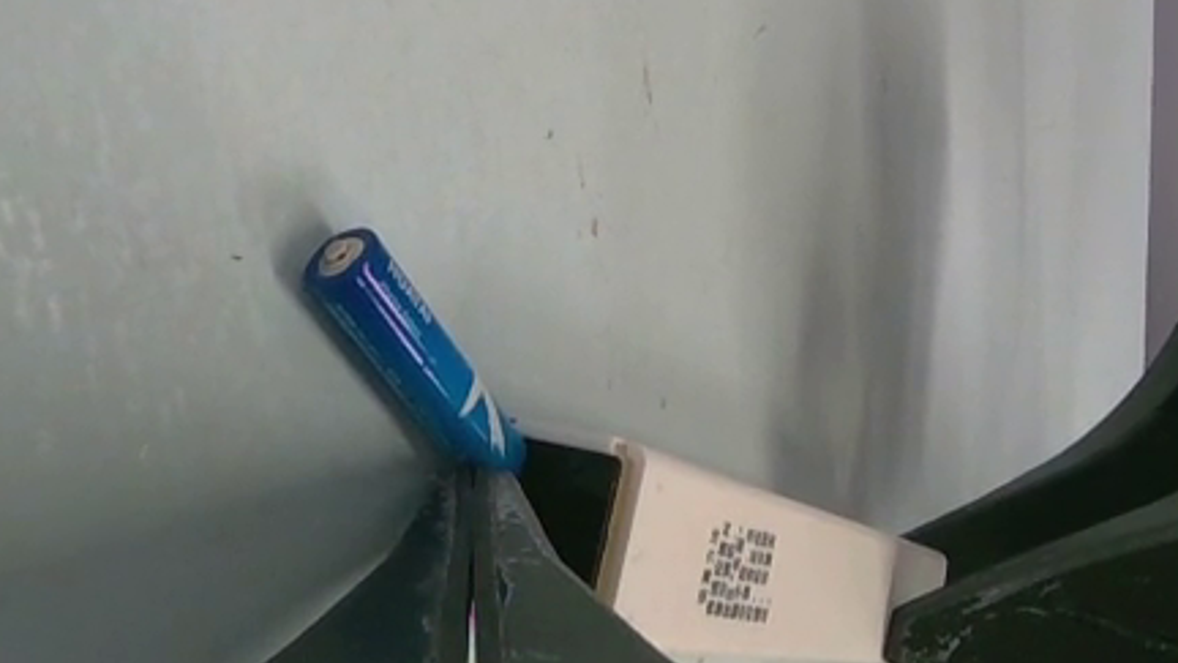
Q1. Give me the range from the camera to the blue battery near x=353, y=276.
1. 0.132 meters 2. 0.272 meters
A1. 1

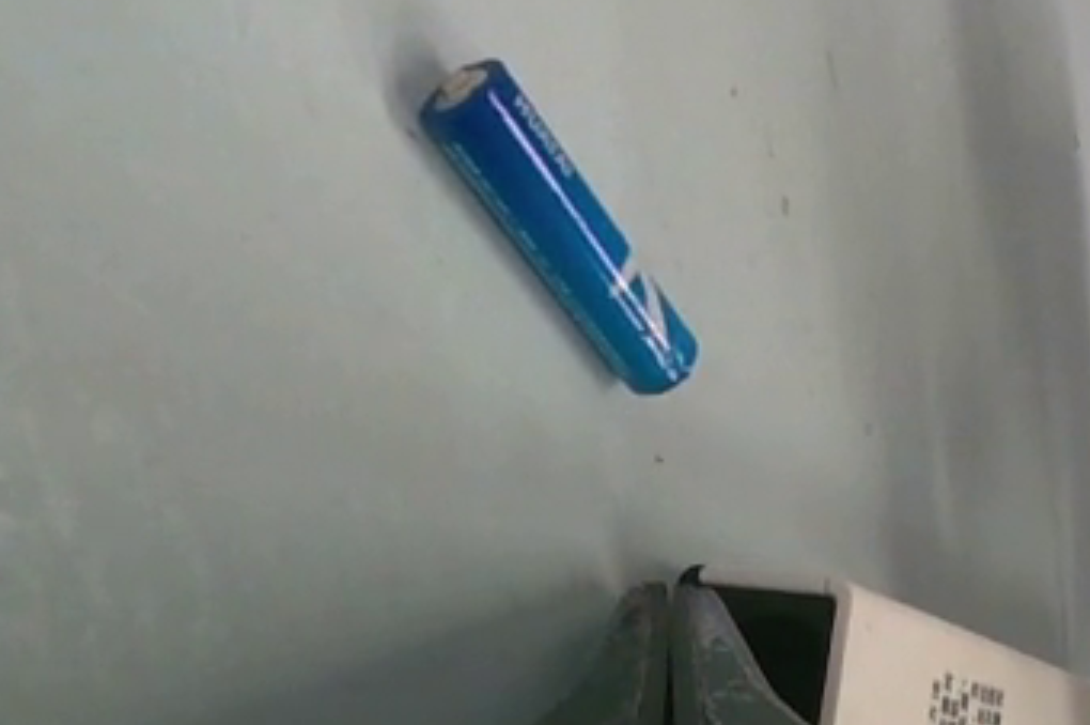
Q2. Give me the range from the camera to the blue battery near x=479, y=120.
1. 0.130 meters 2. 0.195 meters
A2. 1

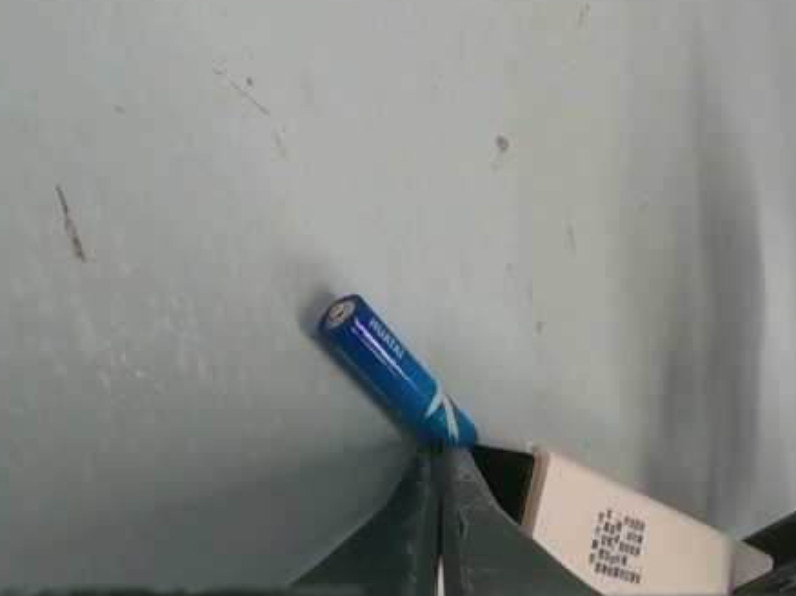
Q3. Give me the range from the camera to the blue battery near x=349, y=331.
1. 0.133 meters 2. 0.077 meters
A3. 1

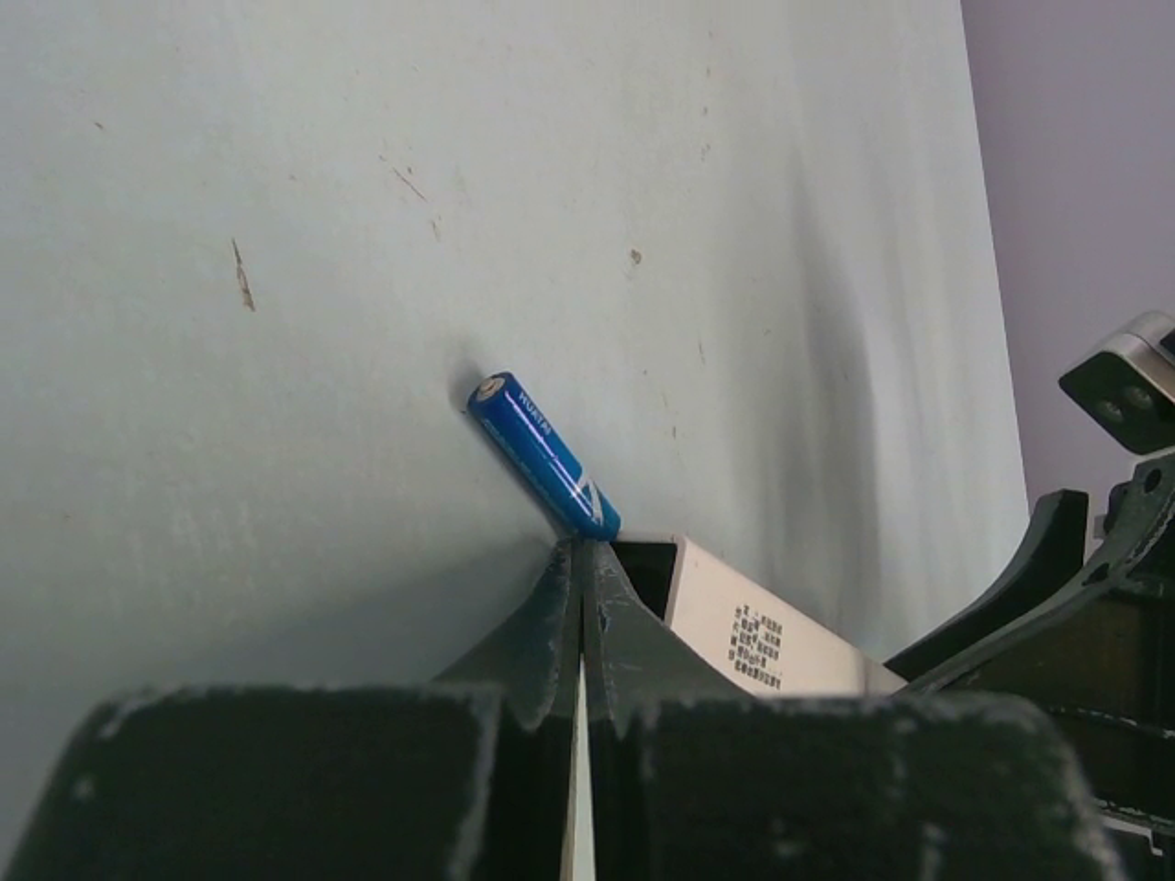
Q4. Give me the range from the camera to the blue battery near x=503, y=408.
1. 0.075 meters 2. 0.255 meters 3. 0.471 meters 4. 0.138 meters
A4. 4

